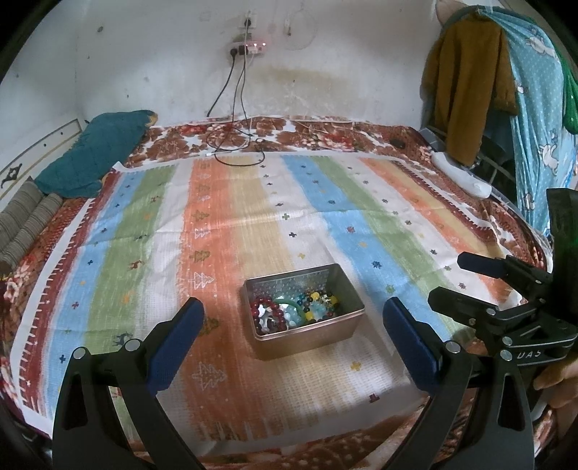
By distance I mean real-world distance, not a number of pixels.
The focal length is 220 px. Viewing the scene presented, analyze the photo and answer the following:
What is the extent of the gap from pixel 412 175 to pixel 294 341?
904 mm

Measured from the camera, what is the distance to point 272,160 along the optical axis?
0.758 meters

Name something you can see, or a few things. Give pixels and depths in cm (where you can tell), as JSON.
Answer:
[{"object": "coiled black cables", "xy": [235, 145]}, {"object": "striped cloth", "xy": [224, 224], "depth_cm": 47.1}, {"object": "striped cushion", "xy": [25, 224]}, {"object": "open rectangular metal tin", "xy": [306, 340], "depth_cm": 25.5}, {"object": "bed", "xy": [324, 136], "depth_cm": 99.3}, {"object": "teal pillow", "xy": [90, 156]}]

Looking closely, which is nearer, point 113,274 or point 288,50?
point 113,274

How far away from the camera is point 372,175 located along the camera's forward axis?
77.1 centimetres

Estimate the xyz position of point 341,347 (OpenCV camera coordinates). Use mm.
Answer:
(69, 154, 283)

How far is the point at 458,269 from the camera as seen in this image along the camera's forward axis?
425 millimetres

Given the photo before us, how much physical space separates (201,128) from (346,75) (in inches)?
32.27

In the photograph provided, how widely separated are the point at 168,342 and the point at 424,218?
2.272 feet

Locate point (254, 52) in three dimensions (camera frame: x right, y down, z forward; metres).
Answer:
(-0.177, -0.866, 0.752)

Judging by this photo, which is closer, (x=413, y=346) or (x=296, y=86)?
(x=413, y=346)

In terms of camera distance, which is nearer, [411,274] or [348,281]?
[348,281]

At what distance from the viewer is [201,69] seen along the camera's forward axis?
776 millimetres

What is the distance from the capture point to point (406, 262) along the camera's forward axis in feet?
1.426

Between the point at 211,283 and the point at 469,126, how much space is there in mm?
1307

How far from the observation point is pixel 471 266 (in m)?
0.175

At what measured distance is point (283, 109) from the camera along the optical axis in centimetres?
102.9

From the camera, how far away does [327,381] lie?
0.239m
